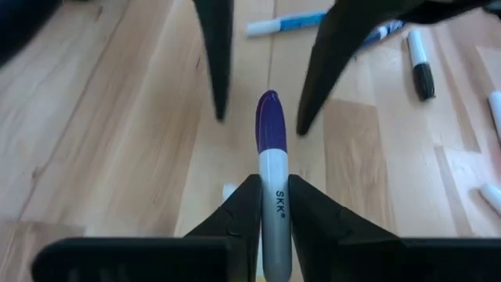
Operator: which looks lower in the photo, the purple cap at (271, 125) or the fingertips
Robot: In the photo, the fingertips appear lower than the purple cap at (271, 125).
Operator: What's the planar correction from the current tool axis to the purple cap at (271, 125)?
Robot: It's 0.002m left and 0.024m up in the gripper's frame.
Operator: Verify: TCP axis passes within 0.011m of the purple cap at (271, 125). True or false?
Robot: False.
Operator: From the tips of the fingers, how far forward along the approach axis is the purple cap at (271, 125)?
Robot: The purple cap at (271, 125) is 0.012m ahead.
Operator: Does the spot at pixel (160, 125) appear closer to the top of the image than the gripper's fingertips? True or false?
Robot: True.
